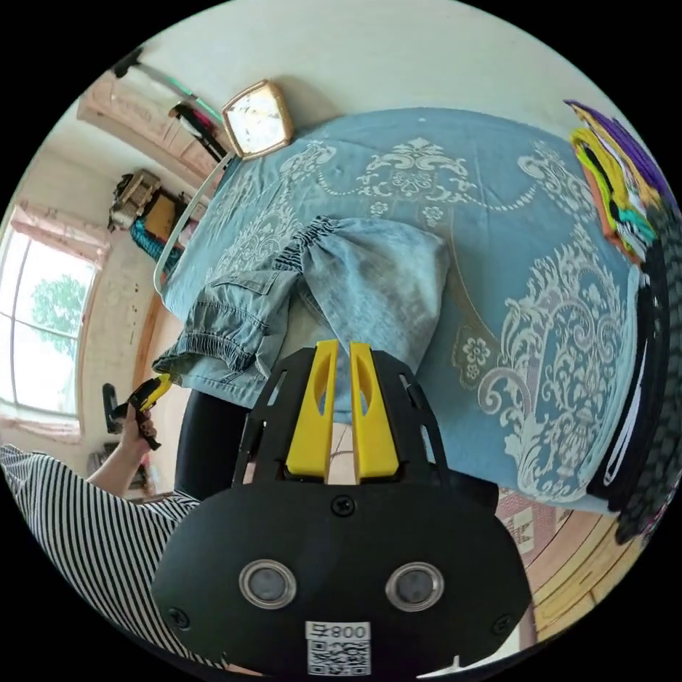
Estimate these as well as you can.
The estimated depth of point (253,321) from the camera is 30.3 cm.
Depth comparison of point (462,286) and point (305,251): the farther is point (305,251).
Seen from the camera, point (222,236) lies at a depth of 52.1 cm.
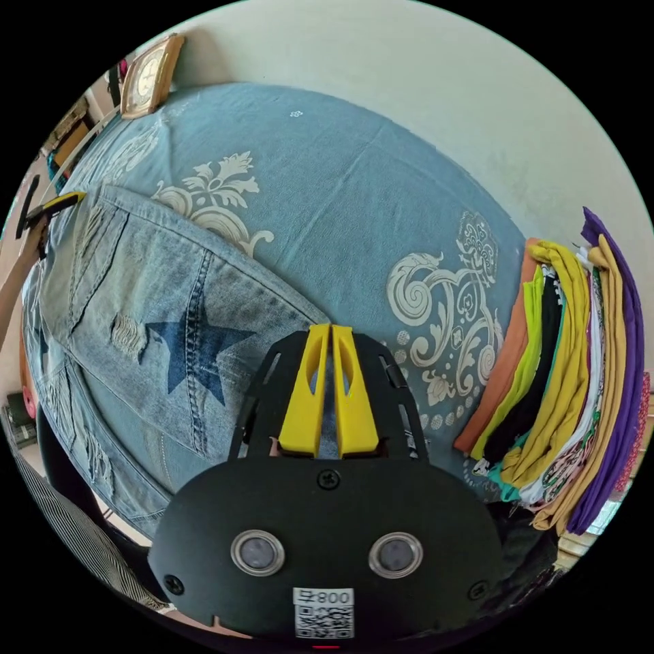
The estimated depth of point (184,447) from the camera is 13.6 cm.
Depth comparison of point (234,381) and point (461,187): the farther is point (461,187).
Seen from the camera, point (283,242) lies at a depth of 16.2 cm.
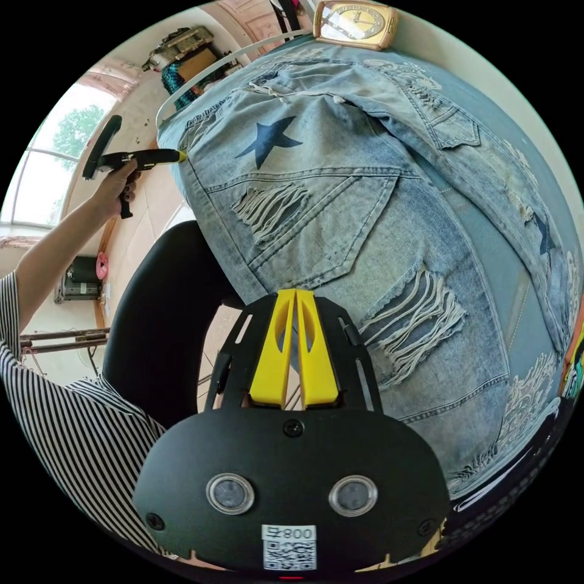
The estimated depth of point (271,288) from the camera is 17.2 cm.
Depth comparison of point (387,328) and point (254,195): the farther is point (254,195).
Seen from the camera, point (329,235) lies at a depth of 15.9 cm.
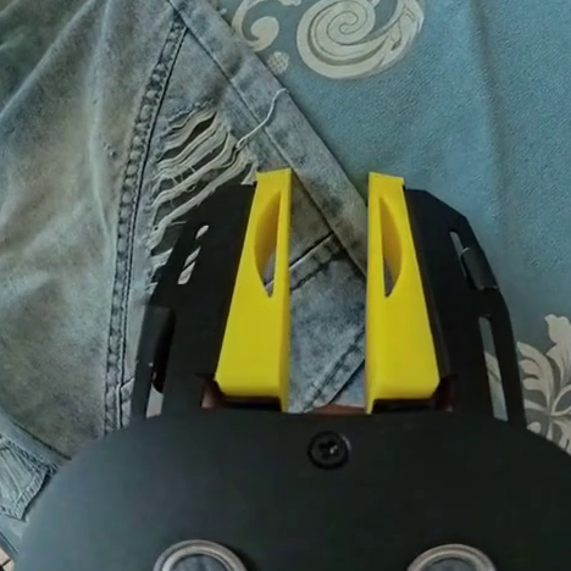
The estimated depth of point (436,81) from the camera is 13.8 cm.
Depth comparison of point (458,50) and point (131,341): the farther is point (131,341).
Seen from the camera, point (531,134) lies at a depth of 13.4 cm.
